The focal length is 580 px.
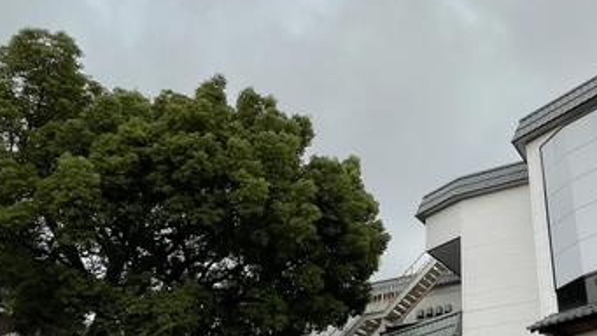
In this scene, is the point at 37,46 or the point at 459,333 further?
the point at 37,46

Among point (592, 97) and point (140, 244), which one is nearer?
point (592, 97)

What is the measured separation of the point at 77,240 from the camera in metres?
17.8

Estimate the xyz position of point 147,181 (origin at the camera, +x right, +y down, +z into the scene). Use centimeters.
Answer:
(-412, 40, 1854)

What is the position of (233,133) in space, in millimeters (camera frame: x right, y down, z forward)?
(-1824, -1058, 19270)

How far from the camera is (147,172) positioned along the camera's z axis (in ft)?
61.4

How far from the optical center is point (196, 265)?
19.9 m

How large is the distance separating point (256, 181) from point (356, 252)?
5035 millimetres

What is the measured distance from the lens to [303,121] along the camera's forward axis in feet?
72.7

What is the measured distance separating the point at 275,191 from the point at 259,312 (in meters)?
3.88

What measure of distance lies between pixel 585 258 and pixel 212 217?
10.6 metres

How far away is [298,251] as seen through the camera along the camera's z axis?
19644mm

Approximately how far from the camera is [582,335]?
41.7 feet

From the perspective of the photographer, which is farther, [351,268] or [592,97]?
[351,268]

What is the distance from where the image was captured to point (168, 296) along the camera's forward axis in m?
17.9

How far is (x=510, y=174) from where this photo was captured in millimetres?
17613

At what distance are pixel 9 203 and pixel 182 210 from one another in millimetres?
4383

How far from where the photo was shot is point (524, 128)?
1661 centimetres

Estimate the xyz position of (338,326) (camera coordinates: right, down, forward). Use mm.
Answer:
(1589, 5862, 21544)

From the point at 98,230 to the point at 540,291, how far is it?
12.4m

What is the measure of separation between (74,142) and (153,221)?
3.27 m
